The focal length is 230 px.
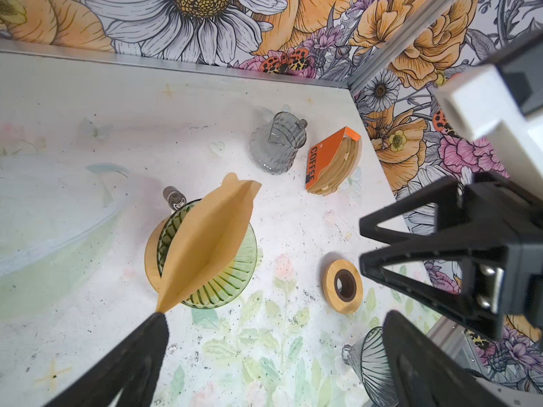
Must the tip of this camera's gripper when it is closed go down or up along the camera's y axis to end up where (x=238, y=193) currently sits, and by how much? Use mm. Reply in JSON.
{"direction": "up", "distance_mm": 57}

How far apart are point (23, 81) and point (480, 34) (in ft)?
2.99

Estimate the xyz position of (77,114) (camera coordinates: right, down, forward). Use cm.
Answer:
(-30.7, -13.2, 36.6)

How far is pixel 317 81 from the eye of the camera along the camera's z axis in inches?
27.96

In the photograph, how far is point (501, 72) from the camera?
106 millimetres

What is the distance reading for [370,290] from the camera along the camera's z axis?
0.54 metres

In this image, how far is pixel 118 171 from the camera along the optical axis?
36.9cm

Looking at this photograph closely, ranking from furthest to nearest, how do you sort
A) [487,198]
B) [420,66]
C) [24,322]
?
[420,66] > [24,322] > [487,198]

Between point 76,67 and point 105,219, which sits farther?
point 76,67

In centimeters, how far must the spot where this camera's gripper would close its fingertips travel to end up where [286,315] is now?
36.1

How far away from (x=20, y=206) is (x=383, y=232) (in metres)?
0.44

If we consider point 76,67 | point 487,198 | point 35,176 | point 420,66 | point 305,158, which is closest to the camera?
point 487,198

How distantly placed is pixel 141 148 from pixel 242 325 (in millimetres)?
328

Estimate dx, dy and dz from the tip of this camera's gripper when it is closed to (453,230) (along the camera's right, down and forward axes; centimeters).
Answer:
(10.5, -3.3, 3.6)

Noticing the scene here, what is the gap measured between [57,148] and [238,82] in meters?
0.36

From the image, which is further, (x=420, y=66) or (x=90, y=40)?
(x=420, y=66)

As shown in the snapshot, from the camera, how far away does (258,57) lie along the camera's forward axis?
22.20 inches

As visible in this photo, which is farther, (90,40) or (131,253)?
(90,40)

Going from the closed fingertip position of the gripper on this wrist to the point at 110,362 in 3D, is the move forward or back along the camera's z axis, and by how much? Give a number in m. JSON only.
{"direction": "back", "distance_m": 0.024}

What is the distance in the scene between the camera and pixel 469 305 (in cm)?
13.5

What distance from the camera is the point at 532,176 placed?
0.401ft

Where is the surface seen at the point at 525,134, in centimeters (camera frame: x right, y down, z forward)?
(12.7, -3.2, 11.0)

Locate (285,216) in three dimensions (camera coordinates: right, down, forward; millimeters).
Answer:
(30, 24, 489)

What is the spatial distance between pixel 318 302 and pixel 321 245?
0.11 m

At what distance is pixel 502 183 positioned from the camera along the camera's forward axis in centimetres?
14.9

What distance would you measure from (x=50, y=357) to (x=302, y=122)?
1.648 feet

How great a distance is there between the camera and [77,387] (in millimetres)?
64
